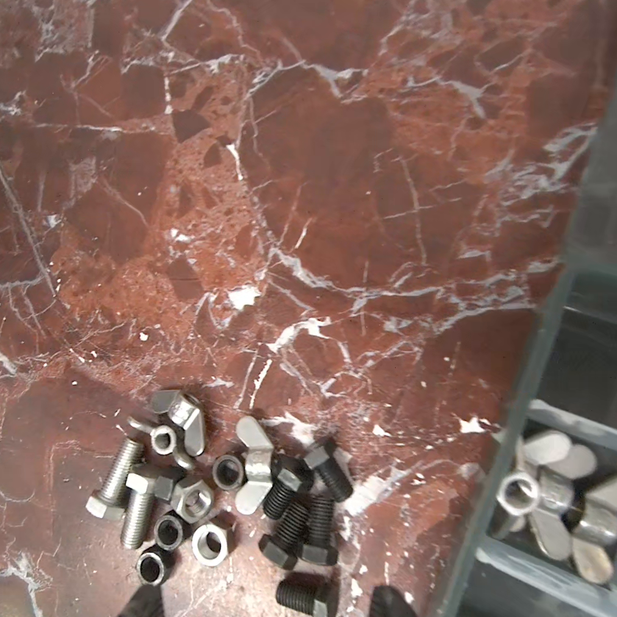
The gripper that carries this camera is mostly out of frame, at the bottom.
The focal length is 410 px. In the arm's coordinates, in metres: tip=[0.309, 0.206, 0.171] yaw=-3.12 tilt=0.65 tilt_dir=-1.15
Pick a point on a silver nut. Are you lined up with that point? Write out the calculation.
Silver nut: at (209, 542)
Spot straight below the gripper: (339, 497)
Gap right in the image ≈ -0.085 m
Gap up in the image ≈ -0.032 m
Image right, in the arm's axes = (cos(yaw), sin(yaw)) = (cos(-3.12), sin(-3.12)) = (-1.000, -0.022)
Image up, in the arm's axes = (-sin(yaw), cos(yaw)) = (0.022, -1.000)
Move = gap right · image right + gap up · image up = -0.085 · (-1.000, -0.022) + (-0.032) · (0.022, -1.000) = (0.084, 0.034) m
Goal = tip + move = (0.309, 0.206) + (0.084, 0.034) = (0.393, 0.240) m
Length of the move = √(0.084² + 0.034²) = 0.091 m
Lined up (within 0.02 m)? 0.091 ≥ 0.02, so no
